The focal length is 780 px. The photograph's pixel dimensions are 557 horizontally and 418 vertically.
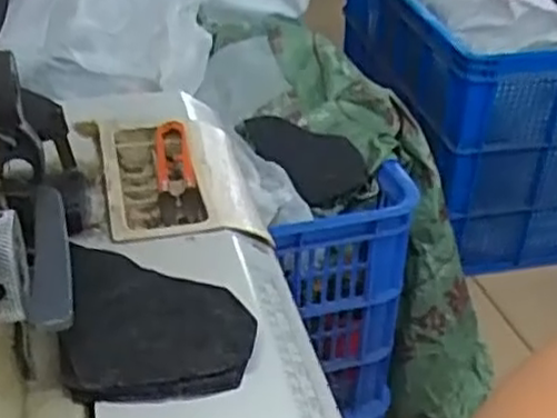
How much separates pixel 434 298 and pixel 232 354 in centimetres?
55.4

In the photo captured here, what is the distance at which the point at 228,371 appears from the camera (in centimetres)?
38.4

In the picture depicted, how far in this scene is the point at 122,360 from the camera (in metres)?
0.384

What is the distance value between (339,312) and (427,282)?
142 millimetres

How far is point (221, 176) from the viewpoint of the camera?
0.546 metres

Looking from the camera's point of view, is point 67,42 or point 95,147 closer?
point 95,147

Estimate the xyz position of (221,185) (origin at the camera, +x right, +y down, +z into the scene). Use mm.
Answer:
(-39, -16, 534)

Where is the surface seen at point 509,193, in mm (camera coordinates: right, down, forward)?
(441, -29, 1470)

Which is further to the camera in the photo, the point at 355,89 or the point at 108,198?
the point at 355,89

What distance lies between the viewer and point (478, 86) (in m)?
1.324

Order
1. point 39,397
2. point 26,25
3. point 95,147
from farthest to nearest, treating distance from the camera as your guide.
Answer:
1. point 26,25
2. point 95,147
3. point 39,397

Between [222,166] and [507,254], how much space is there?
1106 mm

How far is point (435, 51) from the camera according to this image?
1567 millimetres

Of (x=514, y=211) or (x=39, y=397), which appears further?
(x=514, y=211)

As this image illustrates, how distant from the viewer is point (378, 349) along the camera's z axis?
34.29 inches

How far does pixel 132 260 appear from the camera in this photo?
17.86 inches

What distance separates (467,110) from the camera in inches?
53.29

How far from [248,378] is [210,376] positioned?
0.076ft

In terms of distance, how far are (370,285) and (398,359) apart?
172 mm

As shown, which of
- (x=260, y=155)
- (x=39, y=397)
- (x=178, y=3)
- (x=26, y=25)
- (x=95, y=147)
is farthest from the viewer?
(x=26, y=25)

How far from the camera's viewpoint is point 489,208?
147.9cm

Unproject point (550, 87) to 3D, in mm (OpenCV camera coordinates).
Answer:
(477, -213, 1347)

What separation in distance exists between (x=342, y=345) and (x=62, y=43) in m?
0.490
